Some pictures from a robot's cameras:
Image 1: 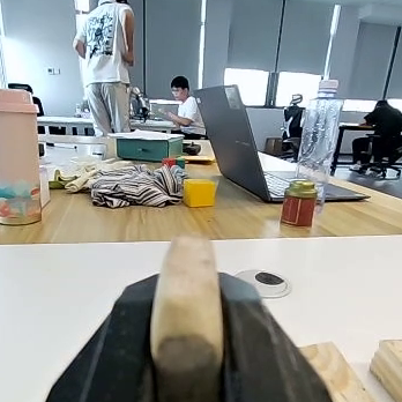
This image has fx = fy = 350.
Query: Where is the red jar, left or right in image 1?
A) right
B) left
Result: A) right
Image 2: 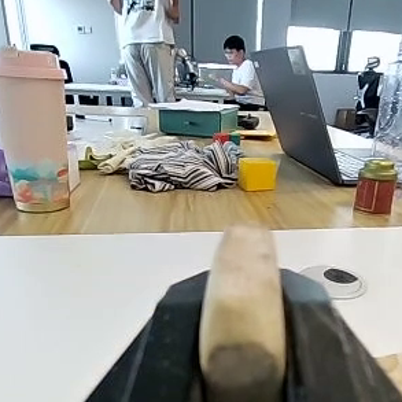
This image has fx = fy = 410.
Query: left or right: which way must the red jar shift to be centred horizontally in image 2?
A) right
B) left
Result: B) left
